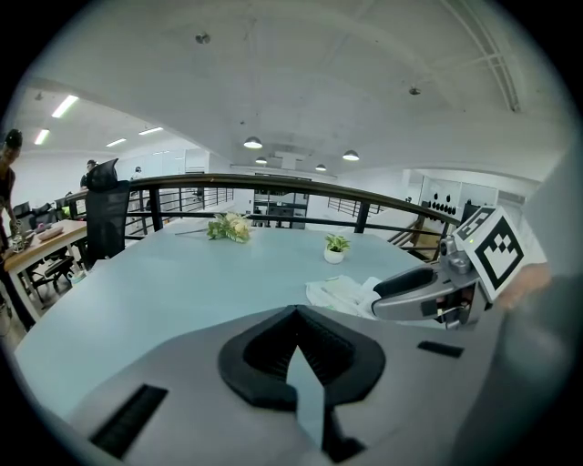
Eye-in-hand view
Checking: how far is pixel column 291, row 129 from my camera right now in centimetres? Round it.
=> Around 415 cm.
How far does pixel column 260, row 215 lie from the point of view of this shot in centimetres? Round it.
=> Around 79 cm.
What's the z-distance of pixel column 178, row 304 from the camera in centimetres? Round it.
=> Around 19 cm.
Checking: how far is pixel column 300, row 289 from my camera right now in centimetres? Round it.
=> Around 28 cm.
depth of pixel column 314, row 212
Give it in centimetres. Round it.
=> Around 688 cm.
Compared with pixel column 213, row 130, is pixel column 210, row 278 farther from the camera? Return a boolean.
=> False
